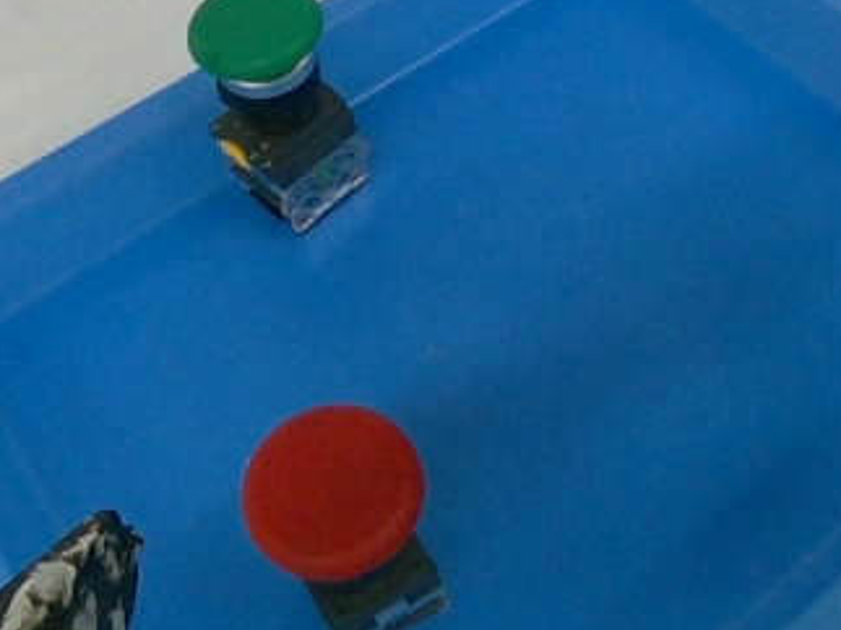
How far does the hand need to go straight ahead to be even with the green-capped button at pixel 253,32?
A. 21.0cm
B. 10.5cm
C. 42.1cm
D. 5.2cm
A. 21.0cm
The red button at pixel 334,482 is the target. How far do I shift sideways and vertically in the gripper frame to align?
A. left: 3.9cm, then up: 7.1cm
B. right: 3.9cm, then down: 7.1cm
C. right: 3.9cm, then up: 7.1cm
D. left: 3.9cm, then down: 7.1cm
D. left: 3.9cm, then down: 7.1cm
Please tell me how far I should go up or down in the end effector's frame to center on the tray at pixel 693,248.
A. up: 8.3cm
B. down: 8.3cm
B. down: 8.3cm
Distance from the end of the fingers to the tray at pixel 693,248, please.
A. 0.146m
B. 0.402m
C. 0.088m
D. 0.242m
D. 0.242m
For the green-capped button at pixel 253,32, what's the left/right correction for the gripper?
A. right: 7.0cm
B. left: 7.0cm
B. left: 7.0cm
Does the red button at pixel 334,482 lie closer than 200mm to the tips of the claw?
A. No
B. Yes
B. Yes
